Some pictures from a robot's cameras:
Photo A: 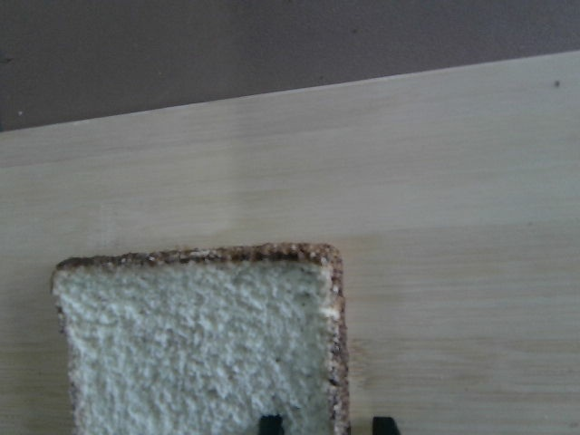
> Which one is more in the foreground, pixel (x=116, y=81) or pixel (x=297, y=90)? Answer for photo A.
Closer: pixel (x=297, y=90)
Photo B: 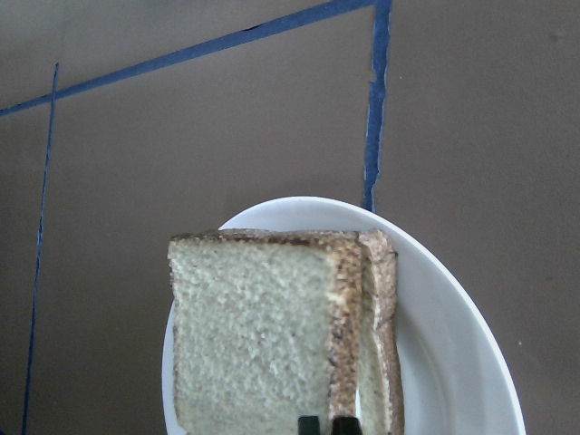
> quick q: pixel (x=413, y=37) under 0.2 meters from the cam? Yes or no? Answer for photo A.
Yes.
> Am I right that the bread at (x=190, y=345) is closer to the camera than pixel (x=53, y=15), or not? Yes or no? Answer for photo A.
Yes.
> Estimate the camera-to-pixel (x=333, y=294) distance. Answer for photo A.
It's about 0.138 meters away.
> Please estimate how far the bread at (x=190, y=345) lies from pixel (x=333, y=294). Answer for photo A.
That's roughly 0.053 meters.
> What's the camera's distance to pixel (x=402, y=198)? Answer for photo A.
It's roughly 0.149 meters from the lens.
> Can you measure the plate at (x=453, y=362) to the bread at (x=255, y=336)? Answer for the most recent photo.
About 0.082 meters.
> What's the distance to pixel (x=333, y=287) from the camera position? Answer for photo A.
Estimated at 0.138 meters.
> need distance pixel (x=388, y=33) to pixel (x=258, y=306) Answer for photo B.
The distance is about 0.156 meters.
